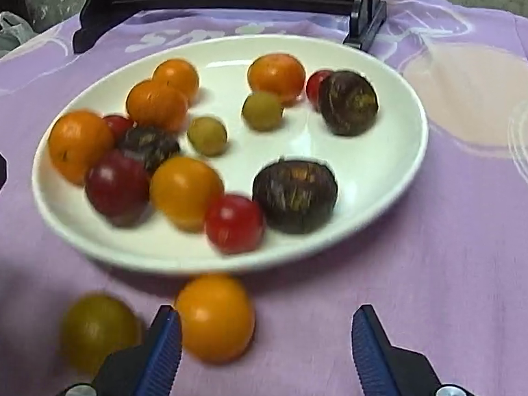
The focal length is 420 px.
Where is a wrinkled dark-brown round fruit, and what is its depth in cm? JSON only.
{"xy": [294, 191], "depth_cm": 20.6}
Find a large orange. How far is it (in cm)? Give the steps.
Position in the image: (214, 309)
Opposite edges: (206, 275), (226, 362)
Size in pixels = √((226 - 206)² + (362 - 275)²) = 89 px
Actual size ≈ 3.7 cm
Depth = focal length × actual size / size in pixels = 420 × 3.7 / 89 = 17.5 cm
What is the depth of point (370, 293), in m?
0.198
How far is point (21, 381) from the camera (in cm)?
17.2
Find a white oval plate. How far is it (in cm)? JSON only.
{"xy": [374, 166], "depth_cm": 25.1}
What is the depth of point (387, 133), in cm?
26.5
